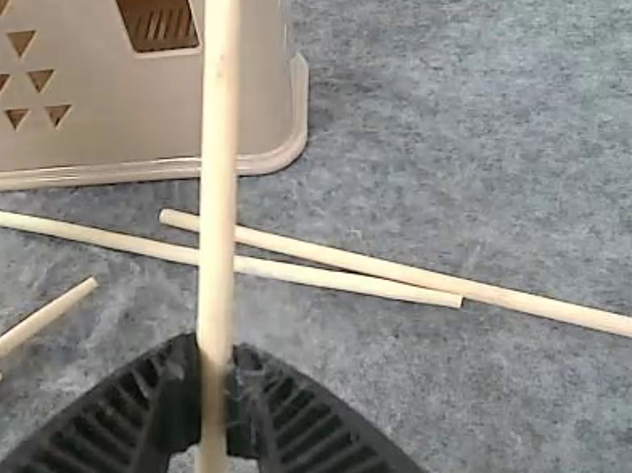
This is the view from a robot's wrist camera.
Compute the depth of pixel (578, 13) in camera coordinates. Report lengths in mm. Answer in a sentence. The distance between the lens and pixel (578, 13) is 296 mm.
Quick one: pixel (552, 385) or pixel (254, 203), which is farther out from the camera? Answer in a sentence. Checking pixel (254, 203) against pixel (552, 385), the farther from the camera turns out to be pixel (254, 203).
Estimate the distance between the camera and pixel (463, 41). Report lengths in mm. Answer in a sentence. The distance from the camera to pixel (463, 41) is 293 mm.
What is the distance between the camera and pixel (386, 26), in mm? Answer in a sentence. Seen from the camera, pixel (386, 26) lies at a depth of 302 mm.
What's the camera's distance to pixel (443, 135), in mm? Answer in a sentence. The distance from the camera to pixel (443, 135) comes out to 263 mm.
Tell me the distance from the viewpoint to pixel (245, 34). Report lengths in mm. Answer in a sentence. Pixel (245, 34) appears at a camera distance of 232 mm.
